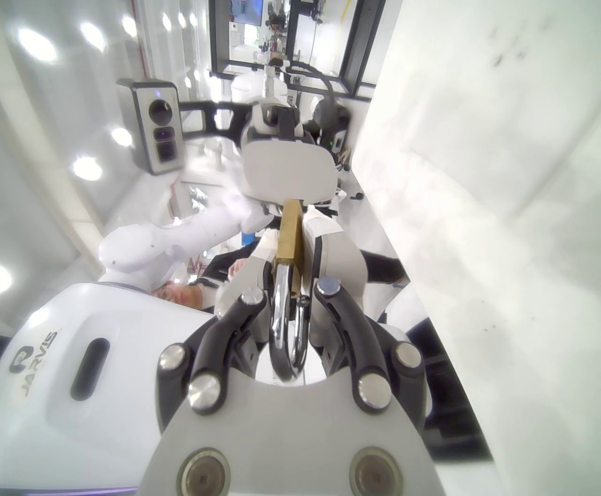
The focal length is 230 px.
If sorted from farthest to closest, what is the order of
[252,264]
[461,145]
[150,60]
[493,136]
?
1. [150,60]
2. [461,145]
3. [493,136]
4. [252,264]

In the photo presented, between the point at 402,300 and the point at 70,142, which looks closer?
the point at 402,300

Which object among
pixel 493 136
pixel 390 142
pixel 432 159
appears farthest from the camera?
pixel 390 142

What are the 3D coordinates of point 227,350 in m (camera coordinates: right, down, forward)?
(-0.021, 0.033, 0.066)

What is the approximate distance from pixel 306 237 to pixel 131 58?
5.659 meters

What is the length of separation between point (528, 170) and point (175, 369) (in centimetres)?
26.9

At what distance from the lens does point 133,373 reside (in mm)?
259

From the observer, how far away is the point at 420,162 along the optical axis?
0.310 m

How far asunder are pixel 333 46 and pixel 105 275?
3373mm

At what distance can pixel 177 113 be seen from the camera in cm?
17.6

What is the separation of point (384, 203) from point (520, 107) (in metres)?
0.229

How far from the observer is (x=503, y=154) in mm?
196

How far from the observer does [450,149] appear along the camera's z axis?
0.844 feet

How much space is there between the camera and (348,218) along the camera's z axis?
2.125m

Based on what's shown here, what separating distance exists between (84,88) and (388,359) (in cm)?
503.9

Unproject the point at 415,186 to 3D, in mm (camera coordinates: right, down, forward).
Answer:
(167, -74, 319)

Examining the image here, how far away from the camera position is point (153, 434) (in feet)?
0.771

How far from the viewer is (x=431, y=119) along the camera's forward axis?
0.954 ft

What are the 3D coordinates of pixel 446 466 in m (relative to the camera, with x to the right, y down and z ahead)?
(0.351, 0.541, 0.483)

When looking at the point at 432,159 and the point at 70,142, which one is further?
the point at 70,142

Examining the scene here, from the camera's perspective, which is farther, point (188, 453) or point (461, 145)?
point (461, 145)

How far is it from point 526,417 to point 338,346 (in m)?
0.217

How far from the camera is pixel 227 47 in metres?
1.061
